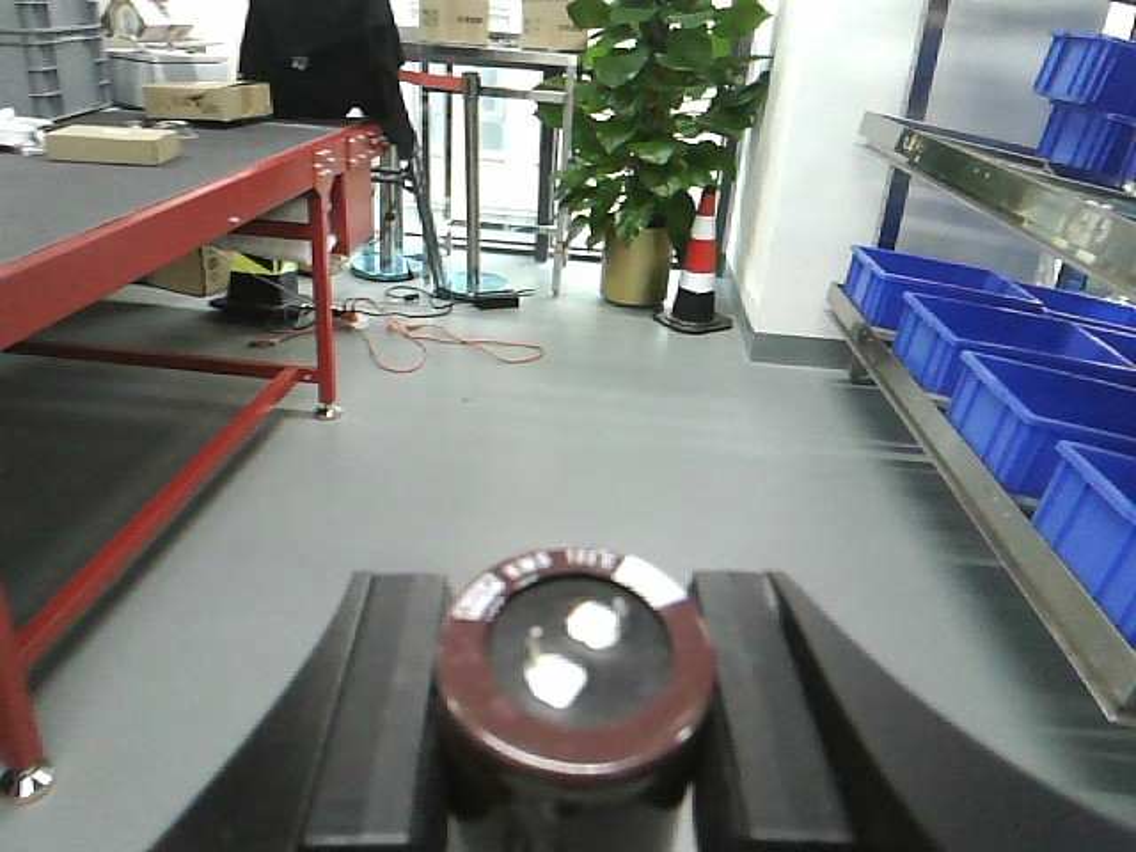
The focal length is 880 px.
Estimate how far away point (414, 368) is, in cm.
284.2
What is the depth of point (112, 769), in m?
1.34
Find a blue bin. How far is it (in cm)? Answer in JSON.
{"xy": [881, 274], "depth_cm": 251.7}
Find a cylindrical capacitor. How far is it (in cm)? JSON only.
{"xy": [574, 664], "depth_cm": 9.2}
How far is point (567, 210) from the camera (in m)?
3.45
